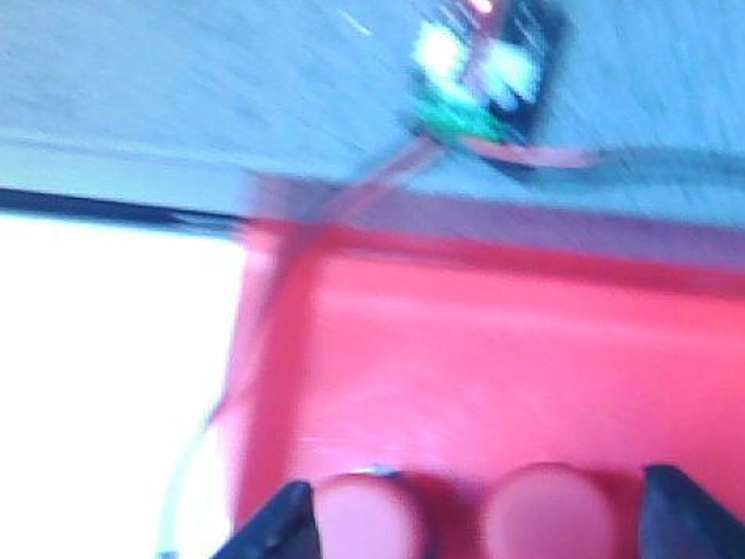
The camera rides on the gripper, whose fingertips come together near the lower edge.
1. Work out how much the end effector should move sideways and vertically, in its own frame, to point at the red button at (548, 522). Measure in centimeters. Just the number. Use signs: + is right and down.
1.8, 5.8
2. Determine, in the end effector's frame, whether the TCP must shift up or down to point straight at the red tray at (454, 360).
down
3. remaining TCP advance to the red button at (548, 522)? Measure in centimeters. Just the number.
8.6
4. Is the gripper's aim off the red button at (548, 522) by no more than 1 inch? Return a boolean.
False
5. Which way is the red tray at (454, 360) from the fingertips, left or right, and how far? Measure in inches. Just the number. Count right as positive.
-0.4
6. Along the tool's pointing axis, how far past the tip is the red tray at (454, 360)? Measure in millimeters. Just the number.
181
